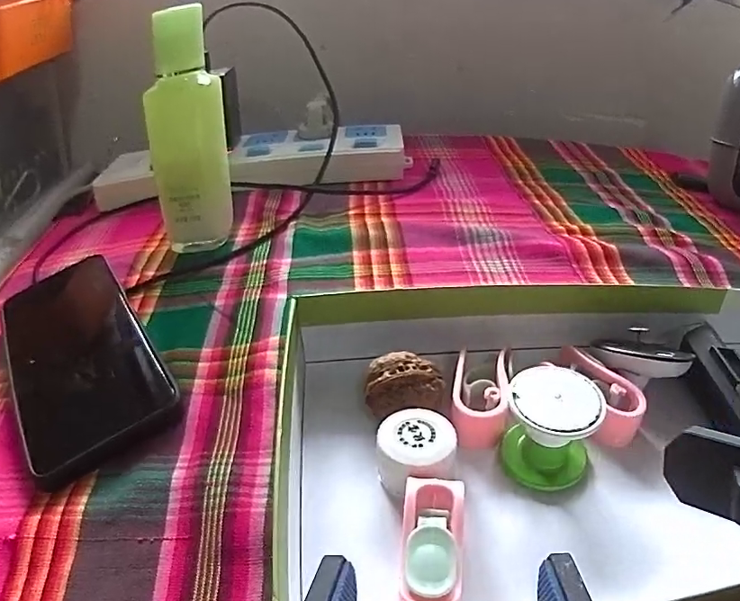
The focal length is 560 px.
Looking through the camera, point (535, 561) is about 16 cm away.
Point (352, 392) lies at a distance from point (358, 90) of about 44 cm.
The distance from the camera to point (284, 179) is 42 cm.
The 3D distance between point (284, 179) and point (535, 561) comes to 34 cm.
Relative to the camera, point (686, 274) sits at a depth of 31 cm.
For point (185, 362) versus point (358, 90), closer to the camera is point (185, 362).
